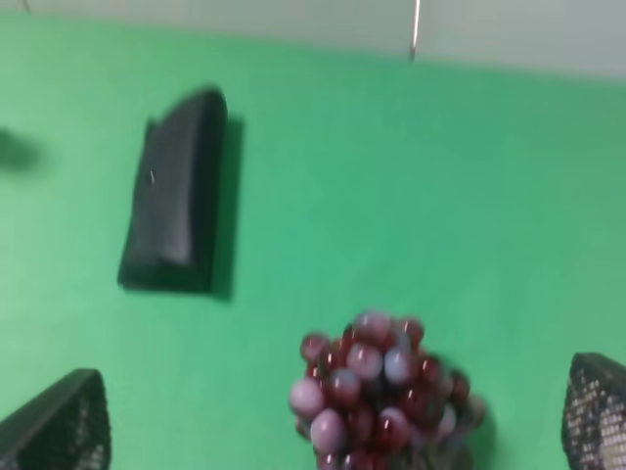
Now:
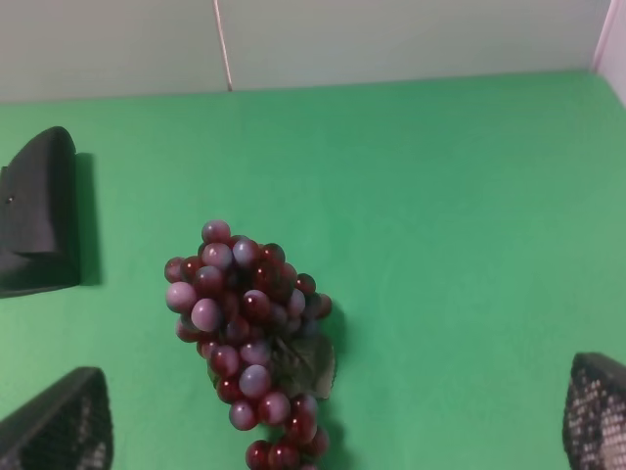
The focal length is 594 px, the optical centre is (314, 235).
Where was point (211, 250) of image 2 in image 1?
[360, 353]
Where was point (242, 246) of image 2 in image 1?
[397, 357]
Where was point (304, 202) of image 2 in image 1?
[474, 246]
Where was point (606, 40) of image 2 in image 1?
out of view
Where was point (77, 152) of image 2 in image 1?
[228, 116]
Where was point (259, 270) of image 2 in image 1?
[410, 392]
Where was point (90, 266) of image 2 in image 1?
[222, 270]
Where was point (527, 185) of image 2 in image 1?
out of view
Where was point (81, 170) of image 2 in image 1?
[229, 138]
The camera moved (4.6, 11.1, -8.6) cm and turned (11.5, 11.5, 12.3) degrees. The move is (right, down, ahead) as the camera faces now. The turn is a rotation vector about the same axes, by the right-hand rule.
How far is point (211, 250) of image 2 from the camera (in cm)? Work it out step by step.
In image 1: (360, 353)
Lens distortion: small
Without the rotation = (360, 353) rotated by (-11.5, -11.5, -12.3) degrees = (279, 483)
Parallax in y = 483 - 250 = 233 px
Pixels from centre = 483 - 235 = 248 px
Depth = (focal length * move down - pixels from centre * move ahead) / parallax = (594 * 11.1 - 248 * (-8.6)) / 233 = (6593.4 - (-2132.8)) / 233 = 8726.2 / 233 = 37.5 cm
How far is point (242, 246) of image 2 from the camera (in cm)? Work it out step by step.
In image 1: (397, 357)
Lens distortion: small
Without the rotation = (397, 357) rotated by (-11.5, -11.5, -12.3) degrees = (318, 476)
Parallax in y = 476 - 246 = 230 px
Pixels from centre = 476 - 235 = 241 px
Depth = (focal length * move down - pixels from centre * move ahead) / parallax = (594 * 11.1 - 241 * (-8.6)) / 230 = (6593.4 - (-2072.6)) / 230 = 8666 / 230 = 37.7 cm
